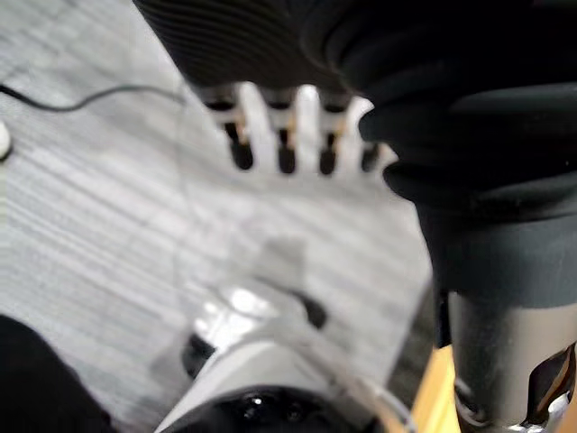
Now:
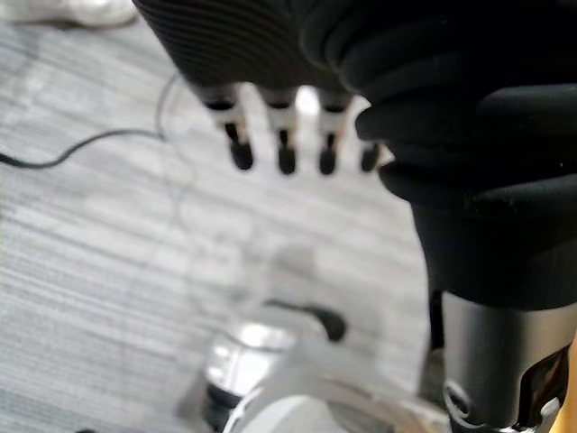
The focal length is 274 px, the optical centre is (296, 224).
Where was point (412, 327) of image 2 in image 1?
[388, 329]
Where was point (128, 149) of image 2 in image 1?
[149, 111]
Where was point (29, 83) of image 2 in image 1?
[65, 30]
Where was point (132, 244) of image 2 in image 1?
[137, 203]
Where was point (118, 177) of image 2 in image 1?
[135, 136]
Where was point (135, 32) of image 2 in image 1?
out of view
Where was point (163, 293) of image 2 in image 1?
[159, 254]
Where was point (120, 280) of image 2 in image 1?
[121, 235]
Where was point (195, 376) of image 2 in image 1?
[176, 337]
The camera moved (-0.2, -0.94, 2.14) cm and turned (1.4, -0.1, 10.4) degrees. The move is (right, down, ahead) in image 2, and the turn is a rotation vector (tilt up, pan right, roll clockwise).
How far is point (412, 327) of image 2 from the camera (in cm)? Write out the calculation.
In image 1: (388, 329)
Lens distortion: small
With the camera's turn undone = (388, 329) rotated by (-1.4, 0.1, -10.4) degrees = (408, 318)
Parallax in y = 318 − 327 = -9 px, too small to triangulate
Depth by eye ≈ 61.4 cm
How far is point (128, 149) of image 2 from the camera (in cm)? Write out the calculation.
In image 1: (149, 111)
Lens distortion: small
With the camera's turn undone = (149, 111) rotated by (-1.4, 0.1, -10.4) degrees = (134, 147)
Parallax in x = 134 − 128 = 6 px, too small to triangulate
Depth by eye ≈ 54.2 cm
